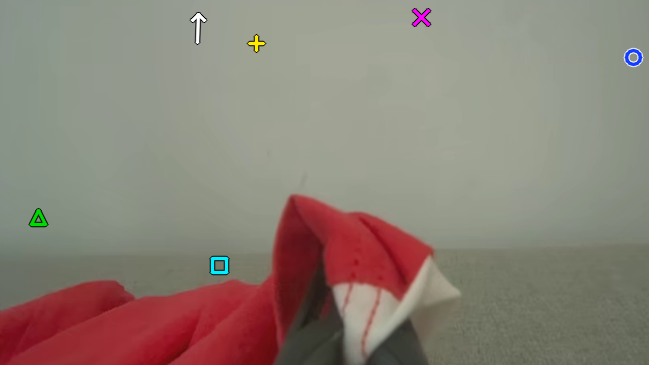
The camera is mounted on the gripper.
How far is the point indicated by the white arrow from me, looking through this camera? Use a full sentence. From the viewpoint of this photo, the point indicated by the white arrow is 423 millimeters away.
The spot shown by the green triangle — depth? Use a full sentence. The spot shown by the green triangle sits 542 millimeters from the camera.
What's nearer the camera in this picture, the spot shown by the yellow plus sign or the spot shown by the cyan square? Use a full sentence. Of the spot shown by the yellow plus sign and the spot shown by the cyan square, the camera is closer to the spot shown by the cyan square.
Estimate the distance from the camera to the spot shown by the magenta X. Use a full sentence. The range from the camera to the spot shown by the magenta X is 390 millimeters.
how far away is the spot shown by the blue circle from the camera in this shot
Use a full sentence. The spot shown by the blue circle has a depth from the camera of 366 millimeters.
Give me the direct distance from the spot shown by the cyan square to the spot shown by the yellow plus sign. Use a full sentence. Measured in 3D, the distance from the spot shown by the cyan square to the spot shown by the yellow plus sign is 205 millimeters.
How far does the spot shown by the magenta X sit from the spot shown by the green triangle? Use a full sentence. Taking depth into account, the spot shown by the green triangle and the spot shown by the magenta X are 482 millimeters apart.
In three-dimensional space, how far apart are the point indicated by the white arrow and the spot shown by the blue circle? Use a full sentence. The segment joining the point indicated by the white arrow and the spot shown by the blue circle has a length of 389 millimeters.
